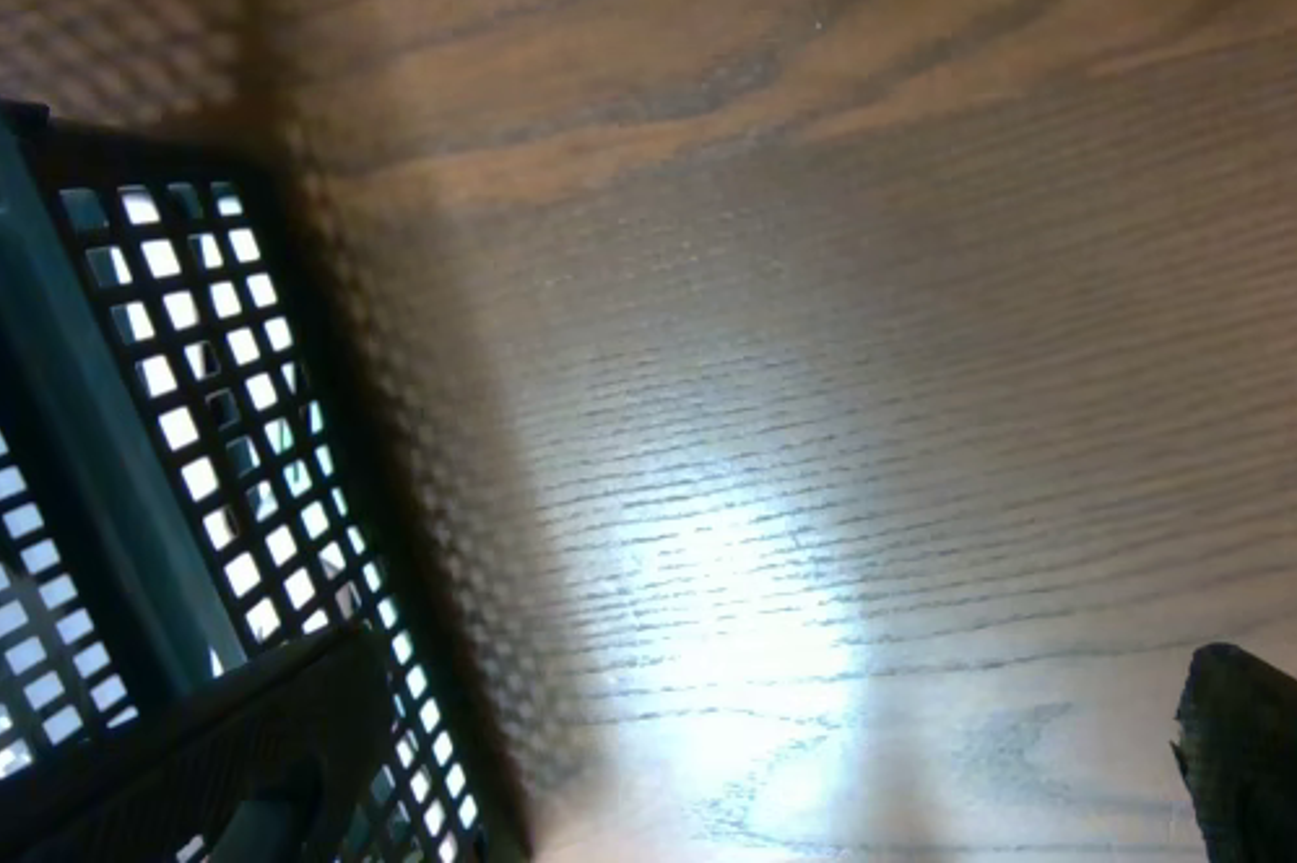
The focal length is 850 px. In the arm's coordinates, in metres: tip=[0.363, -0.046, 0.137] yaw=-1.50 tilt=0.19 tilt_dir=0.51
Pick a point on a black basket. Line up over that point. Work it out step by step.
Black basket: at (157, 341)
Going straight down, the gripper lands at: (823, 382)
Error right in the image ≈ -0.145 m
Error up in the image ≈ 0.020 m
Image right, in the arm's axes = (cos(yaw), sin(yaw)) = (cos(-1.50), sin(-1.50)) = (0.071, -0.997)
Image up, in the arm's axes = (-sin(yaw), cos(yaw)) = (0.997, 0.071)
Move = error right × image right + error up × image up = -0.145 × (0.071, -0.997) + 0.020 × (0.997, 0.071) = (0.010, 0.146) m
Goal = tip + move = (0.363, -0.046) + (0.010, 0.146) = (0.373, 0.100) m
Distance to move = √(0.010² + 0.146²) = 0.146 m
Lined up before the move (within 0.02 m)? 0.146 ≥ 0.02, so no
